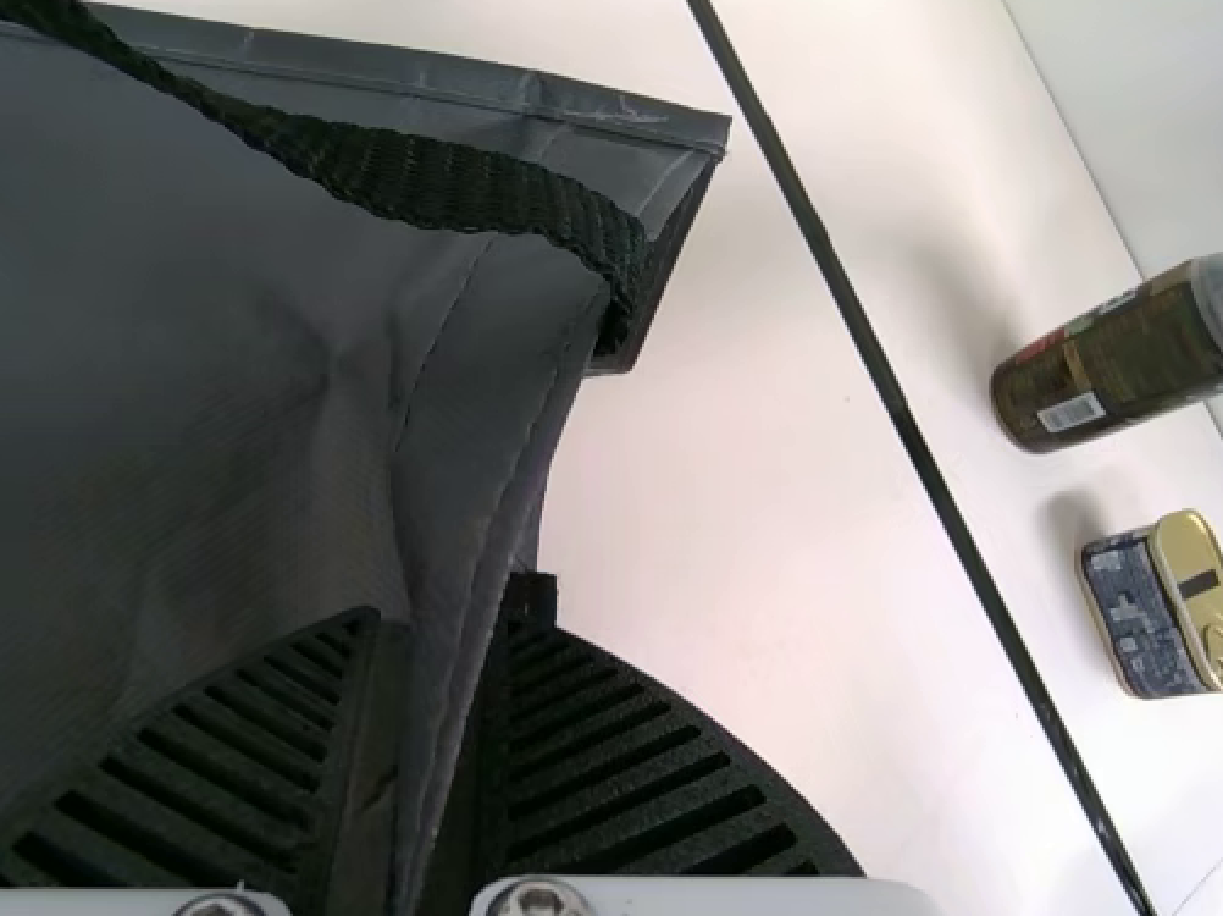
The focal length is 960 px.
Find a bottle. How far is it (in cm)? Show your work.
Location: (1185, 338)
Edge pixels: (1122, 296), (1163, 411)
Span in pixels = √((1163 - 1122)² + (411 - 296)²) = 122 px
Actual span ≈ 6.1 cm
Distance from the camera = focal length × actual span / span in pixels = 960 × 6.1 / 122 = 48.0 cm
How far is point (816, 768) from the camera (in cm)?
42.5
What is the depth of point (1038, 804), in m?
0.483
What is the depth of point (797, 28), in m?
0.553
